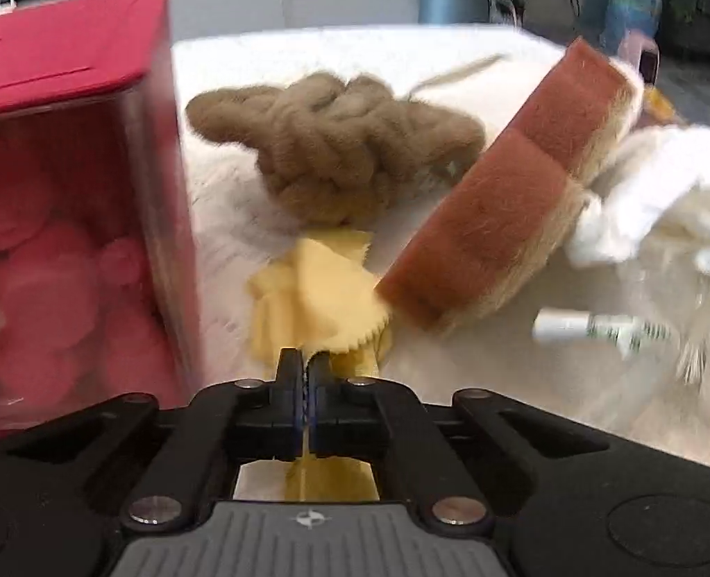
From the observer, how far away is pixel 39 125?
0.273 feet

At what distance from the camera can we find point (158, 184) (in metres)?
0.105

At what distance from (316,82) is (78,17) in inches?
5.67

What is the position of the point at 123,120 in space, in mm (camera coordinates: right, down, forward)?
(-44, -31, 88)

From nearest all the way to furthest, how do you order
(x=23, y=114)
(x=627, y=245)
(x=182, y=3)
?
(x=23, y=114) → (x=627, y=245) → (x=182, y=3)

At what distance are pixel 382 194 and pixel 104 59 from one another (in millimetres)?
141

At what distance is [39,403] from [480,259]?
0.138m

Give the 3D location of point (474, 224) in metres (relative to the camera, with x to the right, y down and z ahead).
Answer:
(0.034, -0.018, 0.143)

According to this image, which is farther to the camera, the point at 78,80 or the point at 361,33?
the point at 361,33

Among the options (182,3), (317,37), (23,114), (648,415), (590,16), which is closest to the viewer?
(23,114)

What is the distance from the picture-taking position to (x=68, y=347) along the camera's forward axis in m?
0.123

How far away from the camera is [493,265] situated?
0.143m

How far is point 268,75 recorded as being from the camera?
16.59 inches

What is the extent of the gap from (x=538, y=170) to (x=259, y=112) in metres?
0.127

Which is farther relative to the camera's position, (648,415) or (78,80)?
(648,415)

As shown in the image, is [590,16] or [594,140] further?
[590,16]

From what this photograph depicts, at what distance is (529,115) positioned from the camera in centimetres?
16.0

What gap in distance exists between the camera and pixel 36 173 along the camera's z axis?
9.2cm

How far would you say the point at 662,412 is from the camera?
0.551 ft

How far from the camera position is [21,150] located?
8.6 centimetres

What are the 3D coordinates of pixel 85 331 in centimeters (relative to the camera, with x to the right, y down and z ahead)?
(-7.0, 1.3, 12.2)

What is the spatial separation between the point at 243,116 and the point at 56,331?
134 mm

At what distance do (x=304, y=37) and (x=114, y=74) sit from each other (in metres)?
0.488
